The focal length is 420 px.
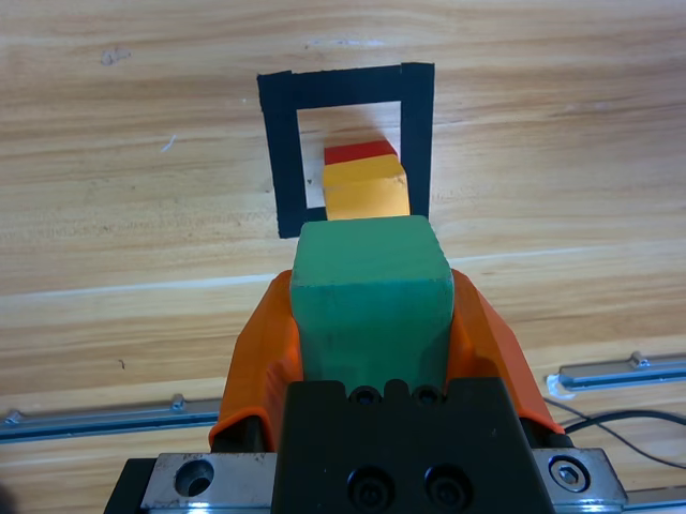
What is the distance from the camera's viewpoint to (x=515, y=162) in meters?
0.273

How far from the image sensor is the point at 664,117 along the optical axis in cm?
26.5

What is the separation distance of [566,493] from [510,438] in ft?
0.047

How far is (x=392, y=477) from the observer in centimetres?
6.4

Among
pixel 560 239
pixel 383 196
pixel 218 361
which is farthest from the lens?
pixel 218 361

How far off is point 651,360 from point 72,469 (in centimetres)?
52.4

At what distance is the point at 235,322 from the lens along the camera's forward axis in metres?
0.318

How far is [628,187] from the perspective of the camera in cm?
28.6

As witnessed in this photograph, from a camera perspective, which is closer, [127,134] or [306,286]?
[306,286]

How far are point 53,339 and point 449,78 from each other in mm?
334

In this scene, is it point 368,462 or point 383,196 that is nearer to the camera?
point 368,462

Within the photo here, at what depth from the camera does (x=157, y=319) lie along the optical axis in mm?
312

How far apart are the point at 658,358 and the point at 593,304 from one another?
9.5cm

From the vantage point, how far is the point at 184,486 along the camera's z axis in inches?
3.01

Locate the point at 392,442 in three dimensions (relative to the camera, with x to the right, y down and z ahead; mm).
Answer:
(8, 30, 69)

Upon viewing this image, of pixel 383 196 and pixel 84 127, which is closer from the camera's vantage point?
pixel 383 196

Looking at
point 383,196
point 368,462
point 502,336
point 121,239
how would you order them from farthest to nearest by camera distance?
point 121,239 > point 383,196 > point 502,336 > point 368,462

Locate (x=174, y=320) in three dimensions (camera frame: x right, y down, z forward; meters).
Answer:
(-0.125, 0.045, 0.314)

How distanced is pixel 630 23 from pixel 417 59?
0.405 ft

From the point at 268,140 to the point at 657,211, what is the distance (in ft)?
0.900

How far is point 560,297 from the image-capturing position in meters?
0.326

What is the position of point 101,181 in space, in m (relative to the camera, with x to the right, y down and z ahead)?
(-0.151, -0.049, 0.262)

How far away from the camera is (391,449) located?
0.068 meters
